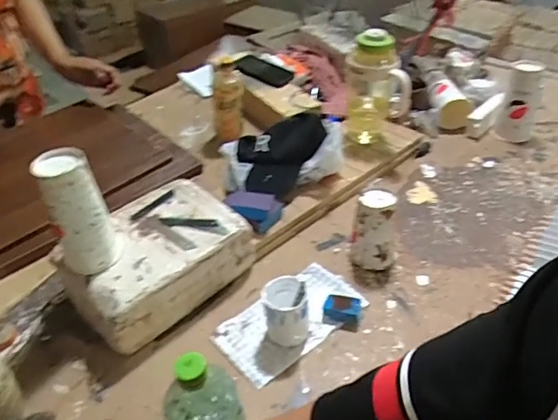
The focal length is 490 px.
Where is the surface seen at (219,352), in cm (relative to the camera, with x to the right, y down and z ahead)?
(-8.8, 21.0, 72.1)

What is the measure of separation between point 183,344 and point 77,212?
0.248 meters

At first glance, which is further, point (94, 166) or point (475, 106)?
point (475, 106)

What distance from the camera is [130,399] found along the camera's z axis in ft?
2.127

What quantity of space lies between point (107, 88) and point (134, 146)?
0.772 ft

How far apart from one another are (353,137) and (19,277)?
75.7cm

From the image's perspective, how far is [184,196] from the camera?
0.858 metres

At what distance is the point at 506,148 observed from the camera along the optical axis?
1.176 m

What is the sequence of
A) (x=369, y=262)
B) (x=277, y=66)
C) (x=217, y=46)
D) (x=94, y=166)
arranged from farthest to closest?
1. (x=217, y=46)
2. (x=277, y=66)
3. (x=94, y=166)
4. (x=369, y=262)

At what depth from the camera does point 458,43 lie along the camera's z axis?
1.590m

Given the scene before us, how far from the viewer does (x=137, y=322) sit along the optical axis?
27.28 inches

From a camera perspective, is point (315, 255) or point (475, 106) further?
point (475, 106)

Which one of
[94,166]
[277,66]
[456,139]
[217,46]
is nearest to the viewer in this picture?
[94,166]

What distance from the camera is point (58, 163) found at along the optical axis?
0.643 meters

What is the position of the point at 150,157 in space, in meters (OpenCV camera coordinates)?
(-0.284, -0.115, 1.083)

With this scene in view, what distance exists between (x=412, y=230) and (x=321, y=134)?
26.9 cm

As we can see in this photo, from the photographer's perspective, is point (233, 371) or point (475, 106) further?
point (475, 106)

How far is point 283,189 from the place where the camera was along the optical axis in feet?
3.096

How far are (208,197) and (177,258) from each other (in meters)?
0.164

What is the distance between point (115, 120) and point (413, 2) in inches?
44.13

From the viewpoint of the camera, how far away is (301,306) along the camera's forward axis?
26.49 inches

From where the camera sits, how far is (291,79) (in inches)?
53.48

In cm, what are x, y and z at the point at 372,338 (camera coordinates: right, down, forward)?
(14.0, 19.2, 73.1)
